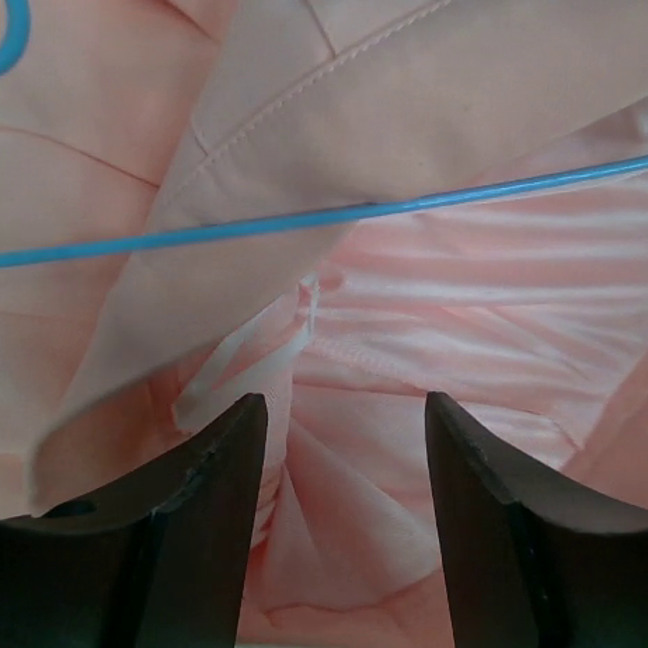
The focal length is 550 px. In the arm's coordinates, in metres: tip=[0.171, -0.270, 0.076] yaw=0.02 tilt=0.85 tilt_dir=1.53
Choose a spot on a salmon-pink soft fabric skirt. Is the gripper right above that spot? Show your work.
Salmon-pink soft fabric skirt: pixel (609, 321)
Going straight down, the gripper lands at: (336, 384)
Error right in the image ~ 0.101 m
Error up in the image ~ 0.022 m
Image right, in the arm's axes = (cos(yaw), sin(yaw)) = (cos(0.02), sin(0.02)) = (1.000, 0.020)
Image up, in the arm's axes = (-sin(yaw), cos(yaw)) = (-0.020, 1.000)
Move = error right * image right + error up * image up = 0.101 * (1.000, 0.020) + 0.022 * (-0.020, 1.000) = (0.101, 0.024) m
Target = tip + move = (0.171, -0.270) + (0.101, 0.024) = (0.272, -0.246) m
Length of the move = sqrt(0.101**2 + 0.024**2) = 0.104 m
Lined up (within 0.02 m)? 0.104 >= 0.02, so no
